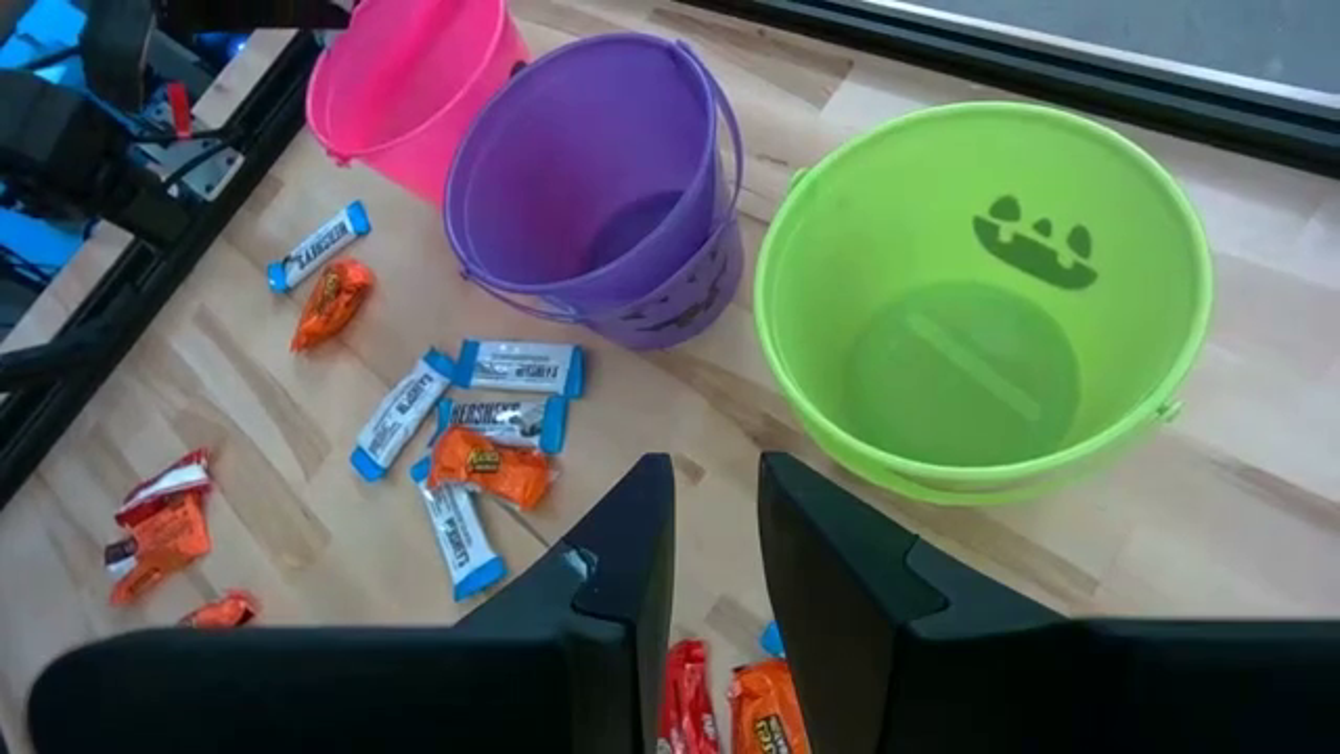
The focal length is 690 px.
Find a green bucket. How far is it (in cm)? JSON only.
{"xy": [985, 294], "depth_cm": 33.9}
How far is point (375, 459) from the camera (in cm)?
44.2
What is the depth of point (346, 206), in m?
0.55
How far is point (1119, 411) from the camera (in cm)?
23.7
